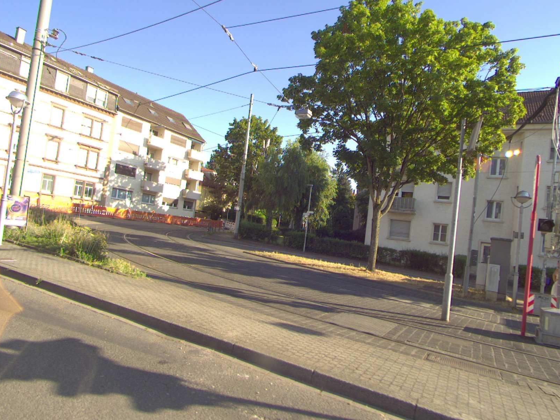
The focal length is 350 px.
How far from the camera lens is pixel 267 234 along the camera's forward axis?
26087 mm

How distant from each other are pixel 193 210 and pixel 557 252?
4853cm

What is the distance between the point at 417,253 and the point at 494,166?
29.5 ft

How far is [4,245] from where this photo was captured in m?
9.11

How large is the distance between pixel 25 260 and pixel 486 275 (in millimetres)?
14811

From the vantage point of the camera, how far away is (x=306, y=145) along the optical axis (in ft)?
53.7

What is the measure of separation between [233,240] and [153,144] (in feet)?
78.1

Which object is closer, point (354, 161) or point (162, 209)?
point (354, 161)

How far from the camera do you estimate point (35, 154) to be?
34631mm

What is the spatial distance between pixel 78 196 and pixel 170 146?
44.4 feet

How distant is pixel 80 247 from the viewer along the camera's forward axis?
332 inches

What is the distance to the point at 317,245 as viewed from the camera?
24.0m

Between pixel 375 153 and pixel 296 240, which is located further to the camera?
pixel 296 240

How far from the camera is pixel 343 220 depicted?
1836 inches

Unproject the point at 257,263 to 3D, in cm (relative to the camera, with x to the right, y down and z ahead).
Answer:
(-92, 219, 1452)

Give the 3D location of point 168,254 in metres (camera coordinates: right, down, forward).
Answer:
(-4.29, 1.67, 13.55)

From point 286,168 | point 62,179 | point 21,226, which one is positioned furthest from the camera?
point 62,179

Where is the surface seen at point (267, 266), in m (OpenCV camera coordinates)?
(-0.47, 2.20, 13.78)

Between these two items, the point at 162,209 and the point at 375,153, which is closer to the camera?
the point at 375,153

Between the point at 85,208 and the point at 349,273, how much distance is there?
1101 inches

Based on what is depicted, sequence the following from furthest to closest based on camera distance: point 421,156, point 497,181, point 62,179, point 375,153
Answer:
point 62,179
point 497,181
point 421,156
point 375,153

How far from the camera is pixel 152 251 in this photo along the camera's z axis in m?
13.9

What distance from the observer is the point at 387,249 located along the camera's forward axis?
21.6 meters
